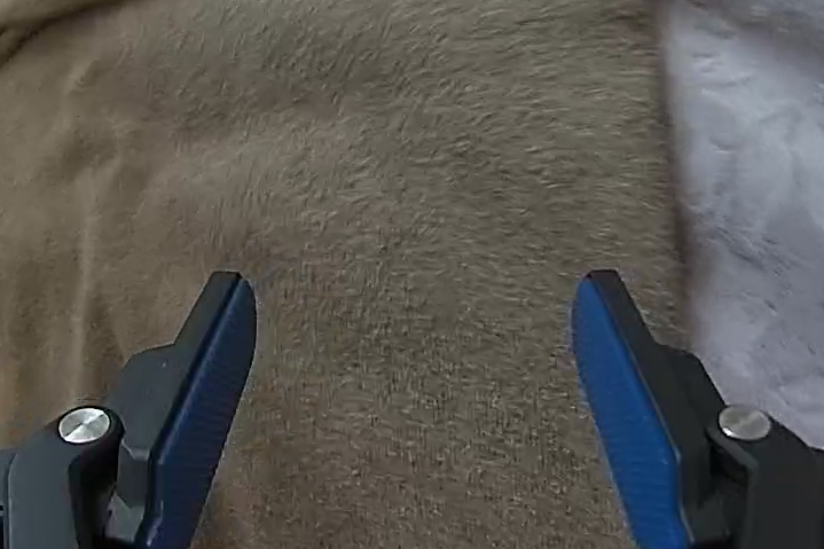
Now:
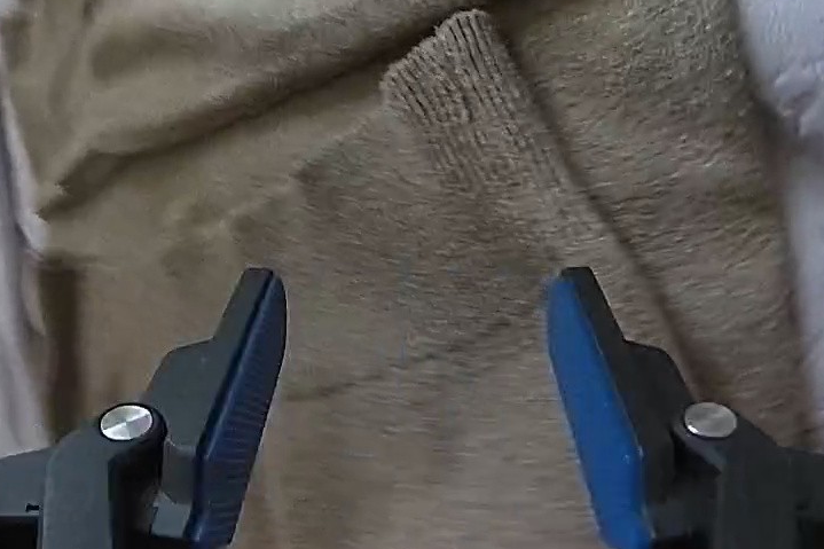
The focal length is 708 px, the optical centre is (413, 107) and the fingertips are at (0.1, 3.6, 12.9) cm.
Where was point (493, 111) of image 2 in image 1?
out of view
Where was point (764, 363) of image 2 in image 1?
[642, 156]
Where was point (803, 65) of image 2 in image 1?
out of view
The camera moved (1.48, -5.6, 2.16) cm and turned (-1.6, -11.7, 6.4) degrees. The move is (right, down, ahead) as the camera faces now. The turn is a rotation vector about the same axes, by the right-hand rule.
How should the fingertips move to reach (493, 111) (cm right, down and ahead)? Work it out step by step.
Same point in image 1: out of view, so can't triangulate
Depth by eye ≈ 18.7 cm
Right of the camera = (x - centre x) × depth / focal length = (493 - 413) × 18.7 / 708 = 2.1 cm
Down from the camera = (y - centre y) × depth / focal length = (111 - 107) × 18.7 / 708 = 0.1 cm
Offset = (right, down, depth) - fingertips = (2.1, 0.1, 18.7) - (0.1, 3.6, 12.9) = (2.0, -3.5, 5.8) cm
Would the fingertips close on that exact spot? no
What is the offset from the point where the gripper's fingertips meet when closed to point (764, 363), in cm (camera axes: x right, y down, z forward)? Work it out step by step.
Same point in image 1: (642, 156)
Lens distortion: too large to triangulate
Depth by eye ≈ 13.3 cm
Right of the camera ≈ 7.6 cm
Down from the camera ≈ 5.6 cm
Offset = (right, down, depth) - fingertips = (7.6, 5.6, 13.3) - (0.1, 3.6, 12.9) = (7.5, 2.0, 0.4) cm
Would the fingertips close on that exact spot? no
